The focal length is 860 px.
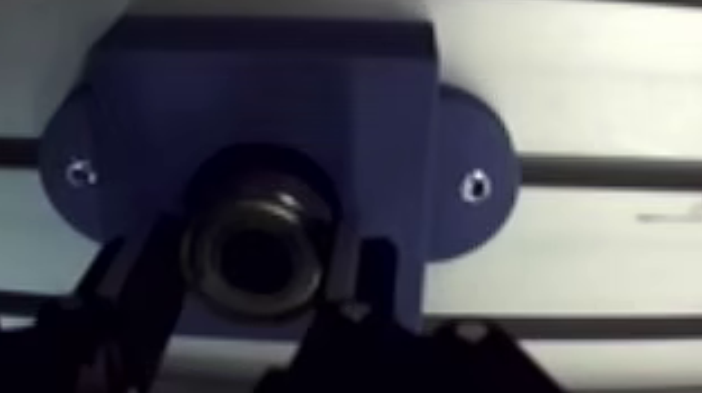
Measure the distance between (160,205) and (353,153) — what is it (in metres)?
0.046

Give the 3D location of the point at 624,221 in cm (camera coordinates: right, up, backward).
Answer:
(7.2, -0.7, -21.9)

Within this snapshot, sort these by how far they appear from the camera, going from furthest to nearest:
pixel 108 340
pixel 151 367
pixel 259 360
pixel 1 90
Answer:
pixel 259 360 > pixel 1 90 > pixel 151 367 > pixel 108 340

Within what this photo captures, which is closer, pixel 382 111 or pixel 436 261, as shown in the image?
pixel 382 111

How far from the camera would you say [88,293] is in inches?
6.05

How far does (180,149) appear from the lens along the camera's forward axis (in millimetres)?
185

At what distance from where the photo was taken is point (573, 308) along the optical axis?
9.13 inches

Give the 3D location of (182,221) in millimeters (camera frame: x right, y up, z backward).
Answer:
(-36, -5, -184)

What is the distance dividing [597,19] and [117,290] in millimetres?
124

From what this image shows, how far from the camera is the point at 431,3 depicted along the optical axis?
0.194 metres

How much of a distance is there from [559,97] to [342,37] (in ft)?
0.186

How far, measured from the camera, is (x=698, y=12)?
0.190 m

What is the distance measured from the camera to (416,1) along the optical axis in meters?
0.194

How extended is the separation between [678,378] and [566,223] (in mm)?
71

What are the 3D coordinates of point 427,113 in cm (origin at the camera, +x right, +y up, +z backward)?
(1.6, 1.7, -17.9)

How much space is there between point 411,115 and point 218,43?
1.71 inches

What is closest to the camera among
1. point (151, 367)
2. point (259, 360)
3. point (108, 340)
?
point (108, 340)

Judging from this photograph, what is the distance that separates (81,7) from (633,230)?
0.498 feet

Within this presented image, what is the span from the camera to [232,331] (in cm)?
20.7

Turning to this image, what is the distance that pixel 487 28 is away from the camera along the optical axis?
0.196m

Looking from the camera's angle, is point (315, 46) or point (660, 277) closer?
point (315, 46)

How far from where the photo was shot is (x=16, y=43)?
0.202m

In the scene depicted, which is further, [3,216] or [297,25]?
[3,216]
